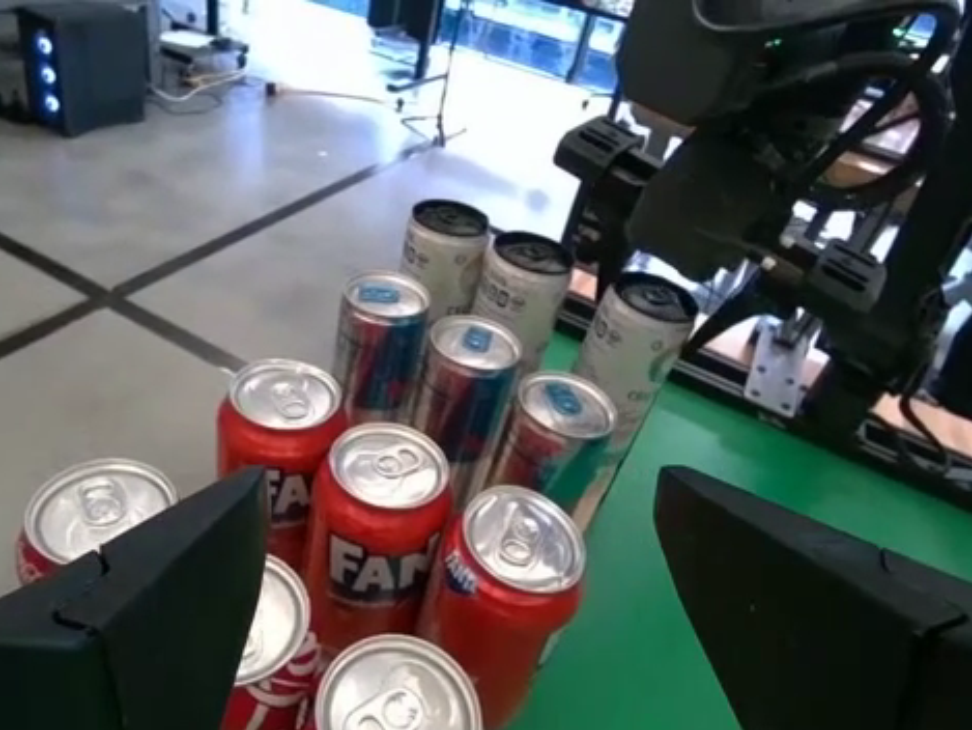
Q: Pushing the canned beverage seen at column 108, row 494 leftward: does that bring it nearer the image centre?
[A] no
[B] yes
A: [A] no
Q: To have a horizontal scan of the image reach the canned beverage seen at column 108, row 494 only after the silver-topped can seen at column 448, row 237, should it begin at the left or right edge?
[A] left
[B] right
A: [B] right
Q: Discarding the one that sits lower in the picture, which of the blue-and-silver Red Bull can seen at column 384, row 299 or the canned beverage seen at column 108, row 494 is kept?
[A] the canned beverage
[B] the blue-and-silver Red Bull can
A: [B] the blue-and-silver Red Bull can
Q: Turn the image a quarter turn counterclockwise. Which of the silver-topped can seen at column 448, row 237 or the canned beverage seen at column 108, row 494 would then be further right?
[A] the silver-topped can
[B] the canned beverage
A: [B] the canned beverage
